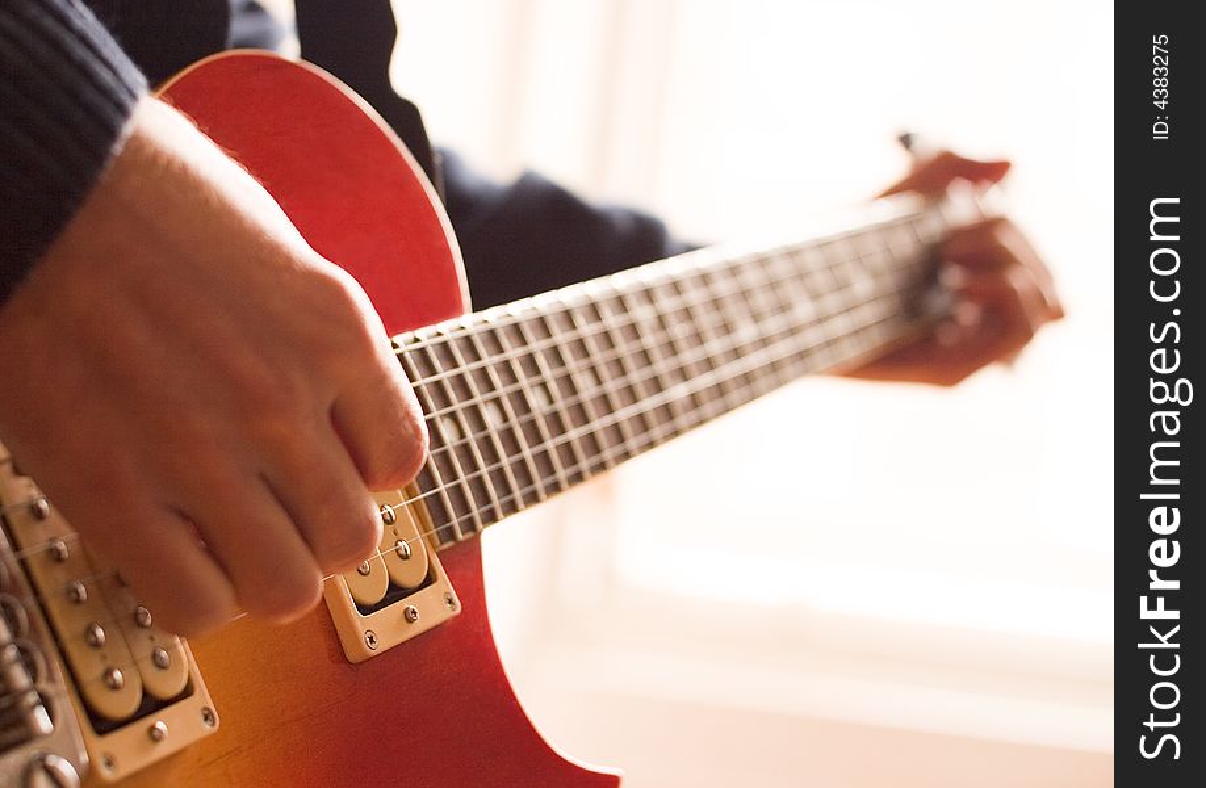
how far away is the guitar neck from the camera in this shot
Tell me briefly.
Around 465 mm.
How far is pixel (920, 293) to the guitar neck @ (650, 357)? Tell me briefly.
roughly 174 mm
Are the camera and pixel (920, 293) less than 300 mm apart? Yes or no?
no
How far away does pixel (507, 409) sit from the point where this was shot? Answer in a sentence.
The camera is 409 mm from pixel (507, 409).
